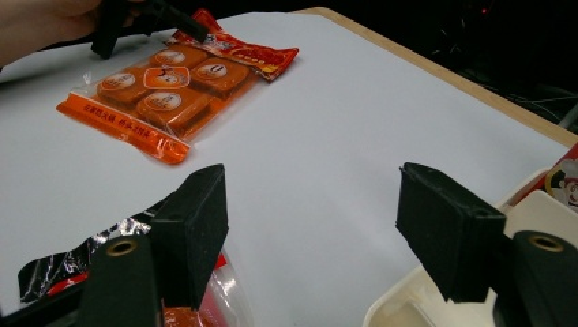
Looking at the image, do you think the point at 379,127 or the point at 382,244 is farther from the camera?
the point at 379,127

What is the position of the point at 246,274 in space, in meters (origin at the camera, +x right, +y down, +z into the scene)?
(-0.030, 0.079, 0.210)

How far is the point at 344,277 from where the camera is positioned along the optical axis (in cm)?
21.2

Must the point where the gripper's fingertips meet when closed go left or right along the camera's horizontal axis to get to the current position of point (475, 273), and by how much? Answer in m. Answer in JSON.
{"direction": "right", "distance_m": 0.036}

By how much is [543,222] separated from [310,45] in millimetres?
377

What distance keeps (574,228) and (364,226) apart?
13.1 cm

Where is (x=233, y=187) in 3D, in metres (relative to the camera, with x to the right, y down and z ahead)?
(-0.049, 0.021, 0.264)

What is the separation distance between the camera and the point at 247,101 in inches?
13.97

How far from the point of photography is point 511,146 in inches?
12.61

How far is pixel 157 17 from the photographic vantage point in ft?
1.270

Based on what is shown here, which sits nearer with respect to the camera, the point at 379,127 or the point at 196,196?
the point at 196,196

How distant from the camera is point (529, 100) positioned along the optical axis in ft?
5.161

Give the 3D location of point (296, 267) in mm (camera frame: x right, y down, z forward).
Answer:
(6, 76, 216)

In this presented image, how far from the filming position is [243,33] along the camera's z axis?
1.590 ft

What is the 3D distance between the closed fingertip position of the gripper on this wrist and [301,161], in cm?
17.8

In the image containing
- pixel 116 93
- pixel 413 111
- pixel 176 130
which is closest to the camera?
pixel 176 130

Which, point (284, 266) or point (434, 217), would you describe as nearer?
point (434, 217)

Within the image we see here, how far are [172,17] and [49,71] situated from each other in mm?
170

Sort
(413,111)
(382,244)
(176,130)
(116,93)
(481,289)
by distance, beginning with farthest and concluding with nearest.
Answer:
(413,111) > (116,93) > (176,130) > (382,244) > (481,289)

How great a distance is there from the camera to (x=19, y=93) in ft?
1.119

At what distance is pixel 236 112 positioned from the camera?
1.115 ft

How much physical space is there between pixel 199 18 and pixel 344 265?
408 millimetres

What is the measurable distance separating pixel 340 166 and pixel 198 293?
230 mm

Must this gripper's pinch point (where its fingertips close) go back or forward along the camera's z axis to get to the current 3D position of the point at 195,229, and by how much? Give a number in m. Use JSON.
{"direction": "back", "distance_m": 0.043}

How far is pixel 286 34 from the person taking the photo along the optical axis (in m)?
0.492

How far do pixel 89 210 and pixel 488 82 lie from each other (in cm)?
202.4

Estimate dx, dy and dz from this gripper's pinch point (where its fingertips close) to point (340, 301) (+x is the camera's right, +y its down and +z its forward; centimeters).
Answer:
(2.6, 8.7, 8.8)
